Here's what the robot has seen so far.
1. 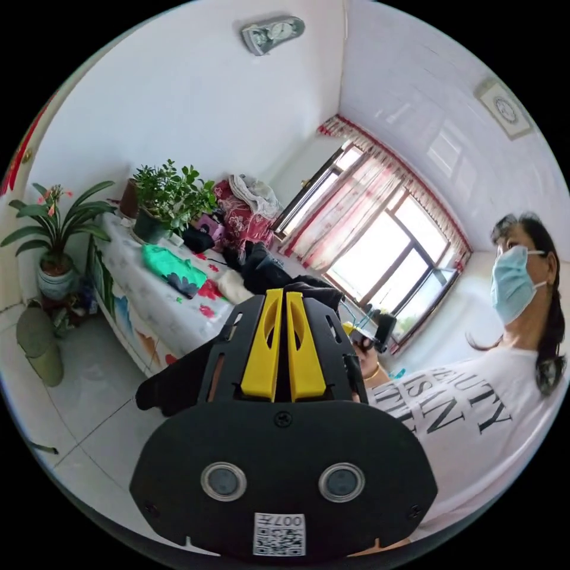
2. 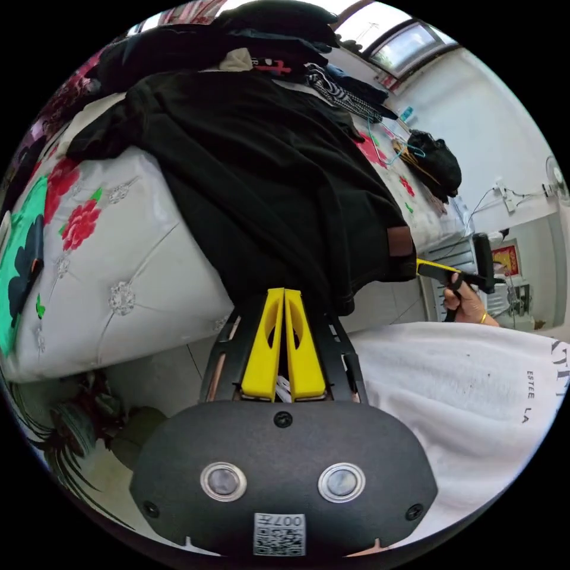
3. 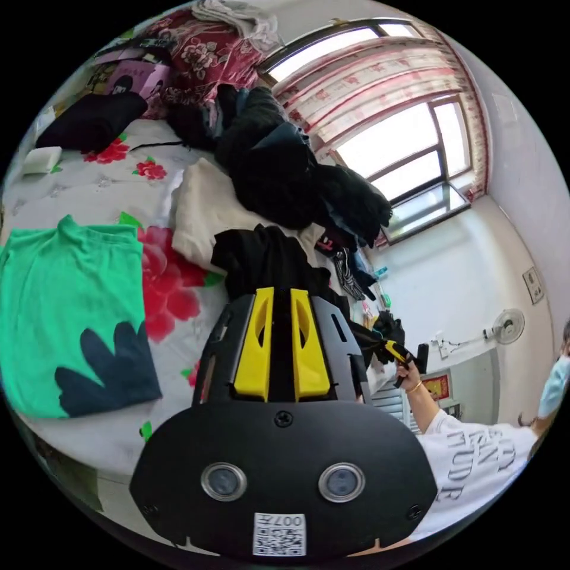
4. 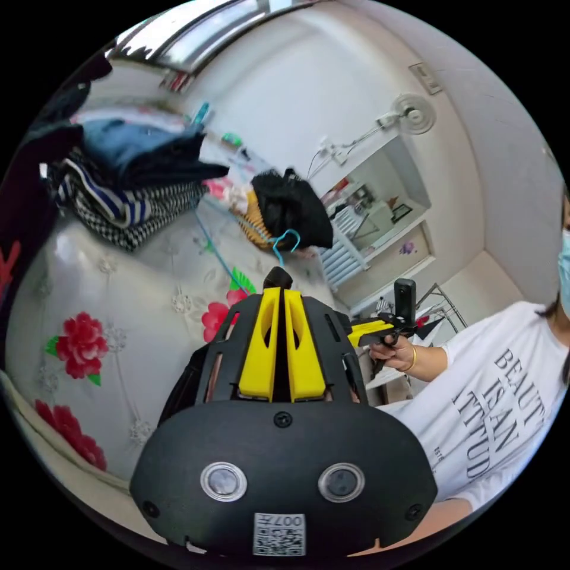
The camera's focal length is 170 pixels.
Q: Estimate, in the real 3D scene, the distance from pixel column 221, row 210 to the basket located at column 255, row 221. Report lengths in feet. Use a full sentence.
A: The segment joining pixel column 221, row 210 and the basket located at column 255, row 221 has a length of 0.4 feet.
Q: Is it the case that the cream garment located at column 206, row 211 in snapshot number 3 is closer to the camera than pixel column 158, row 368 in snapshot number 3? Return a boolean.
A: False
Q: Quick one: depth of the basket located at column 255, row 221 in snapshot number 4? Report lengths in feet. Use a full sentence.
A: The basket located at column 255, row 221 in snapshot number 4 is at a depth of 1.6 feet.
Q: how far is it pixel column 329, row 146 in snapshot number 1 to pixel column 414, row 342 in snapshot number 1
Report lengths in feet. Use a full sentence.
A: Between pixel column 329, row 146 in snapshot number 1 and pixel column 414, row 342 in snapshot number 1, the distance is 11.8 feet.
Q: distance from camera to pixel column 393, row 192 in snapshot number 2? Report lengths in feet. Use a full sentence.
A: Pixel column 393, row 192 in snapshot number 2 has a depth from the camera of 1.1 feet.
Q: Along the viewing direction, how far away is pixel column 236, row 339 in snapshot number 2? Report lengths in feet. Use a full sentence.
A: Looking through the camera, pixel column 236, row 339 in snapshot number 2 is about 0.3 feet away.
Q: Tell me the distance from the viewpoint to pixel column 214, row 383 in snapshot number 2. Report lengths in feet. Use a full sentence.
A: Seen from the camera, pixel column 214, row 383 in snapshot number 2 lies at a depth of 0.2 feet.
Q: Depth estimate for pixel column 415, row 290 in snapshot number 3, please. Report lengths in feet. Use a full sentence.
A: The distance between the camera and pixel column 415, row 290 in snapshot number 3 comes out to 6.3 feet.
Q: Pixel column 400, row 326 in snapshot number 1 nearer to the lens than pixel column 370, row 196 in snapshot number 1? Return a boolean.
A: False
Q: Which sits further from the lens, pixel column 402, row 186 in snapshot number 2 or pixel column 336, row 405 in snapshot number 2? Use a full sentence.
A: Seen from the camera, of pixel column 336, row 405 in snapshot number 2 and pixel column 402, row 186 in snapshot number 2 the further one is pixel column 402, row 186 in snapshot number 2.
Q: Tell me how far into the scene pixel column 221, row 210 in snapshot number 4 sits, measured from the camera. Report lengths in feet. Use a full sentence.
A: Seen from the camera, pixel column 221, row 210 in snapshot number 4 lies at a depth of 1.5 feet.
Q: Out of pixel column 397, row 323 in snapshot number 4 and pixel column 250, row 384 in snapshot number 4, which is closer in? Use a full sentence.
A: In the comparison between pixel column 397, row 323 in snapshot number 4 and pixel column 250, row 384 in snapshot number 4, the closer to the camera is pixel column 250, row 384 in snapshot number 4.
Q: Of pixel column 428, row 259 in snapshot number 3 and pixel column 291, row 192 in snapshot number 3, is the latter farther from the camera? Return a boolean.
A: False
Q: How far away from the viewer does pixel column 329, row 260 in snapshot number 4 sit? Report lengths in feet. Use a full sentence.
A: Seen from the camera, pixel column 329, row 260 in snapshot number 4 lies at a depth of 7.1 feet.
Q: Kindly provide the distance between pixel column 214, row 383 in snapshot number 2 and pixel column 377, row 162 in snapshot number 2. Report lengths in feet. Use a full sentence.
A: Going straight from pixel column 214, row 383 in snapshot number 2 to pixel column 377, row 162 in snapshot number 2 covers 1.9 feet.
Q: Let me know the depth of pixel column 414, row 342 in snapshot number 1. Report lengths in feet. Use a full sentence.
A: Pixel column 414, row 342 in snapshot number 1 lies at roughly 7.9 feet from the camera.
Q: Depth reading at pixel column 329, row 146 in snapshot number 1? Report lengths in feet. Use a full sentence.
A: Seen from the camera, pixel column 329, row 146 in snapshot number 1 lies at a depth of 6.5 feet.
